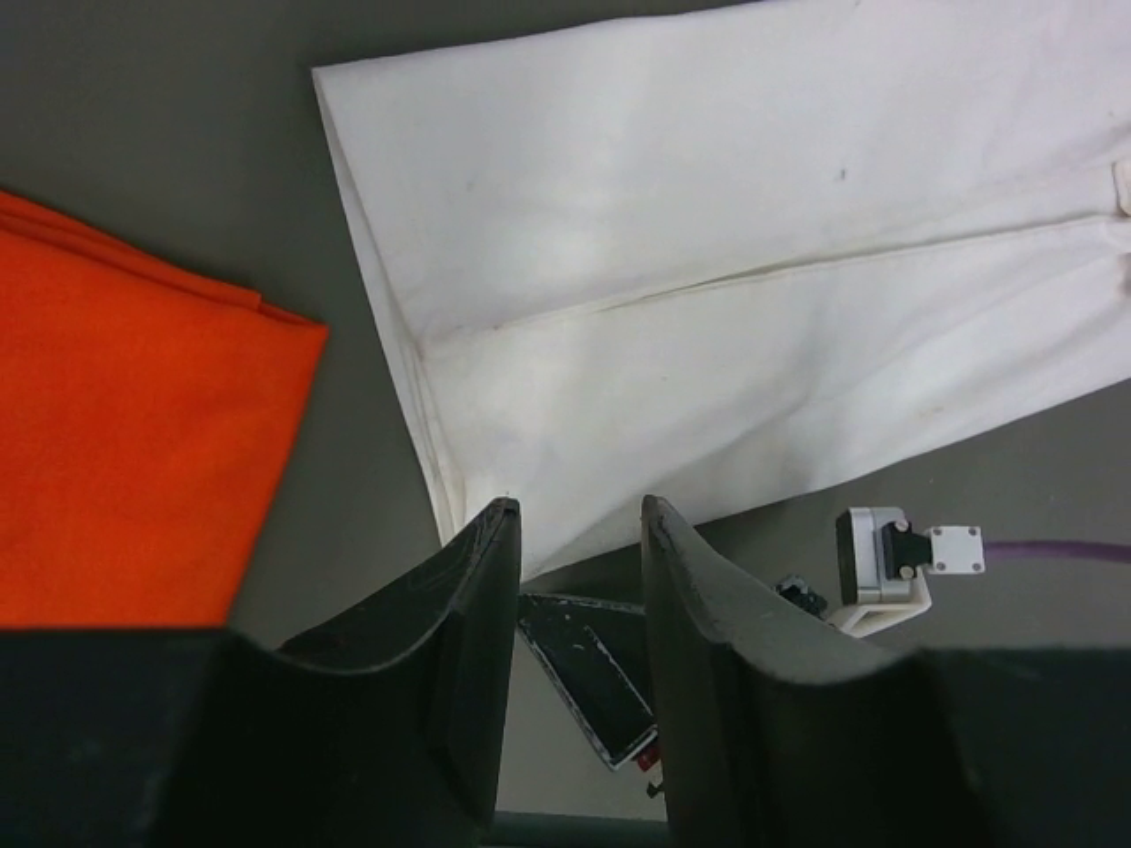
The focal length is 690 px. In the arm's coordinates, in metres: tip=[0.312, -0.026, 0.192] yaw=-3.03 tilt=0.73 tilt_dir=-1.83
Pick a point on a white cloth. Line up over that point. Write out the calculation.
White cloth: pixel (743, 265)
Going straight down, the gripper lands at: (466, 396)
Offset right in the picture ~ 0.135 m
Offset up in the picture ~ 0.057 m
Picture right, in the arm's axes = (cos(yaw), sin(yaw)) = (cos(-3.03), sin(-3.03)) = (-0.994, -0.111)
Picture up, in the arm's axes = (-sin(yaw), cos(yaw)) = (0.111, -0.994)
Move = offset right * picture right + offset up * picture up = 0.135 * (-0.994, -0.111) + 0.057 * (0.111, -0.994) = (-0.128, -0.072) m
Goal = tip + move = (0.312, -0.026) + (-0.128, -0.072) = (0.184, -0.098) m
Distance to move = sqrt((-0.128)**2 + (-0.072)**2) = 0.147 m
Lined up before moving (within 0.02 m)? 0.147 >= 0.02, so no
